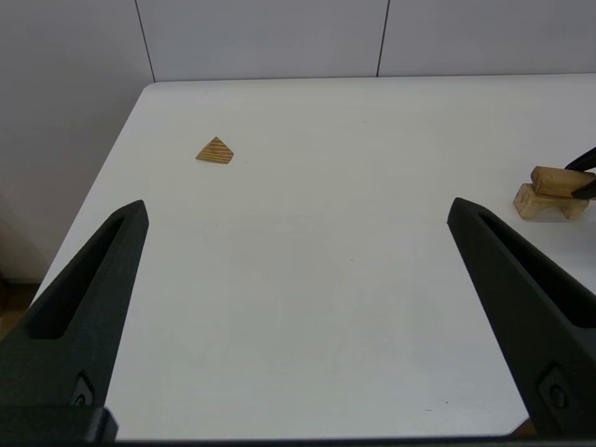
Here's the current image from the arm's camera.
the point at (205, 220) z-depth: 17.9 inches
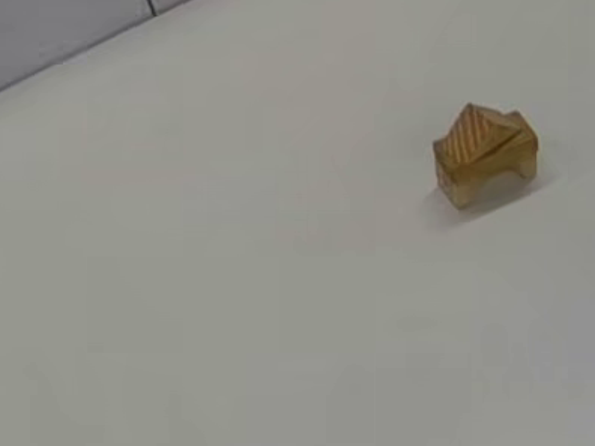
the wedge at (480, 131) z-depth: 25.4 inches
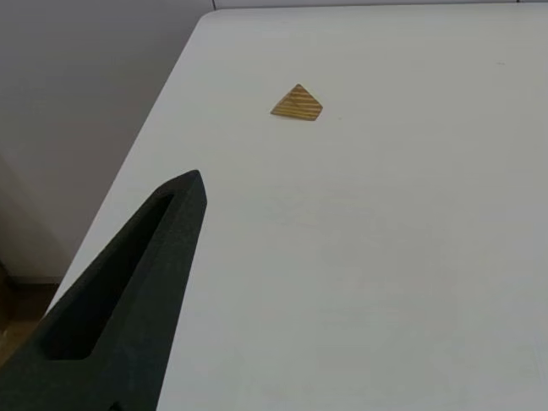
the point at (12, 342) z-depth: 53.9 inches
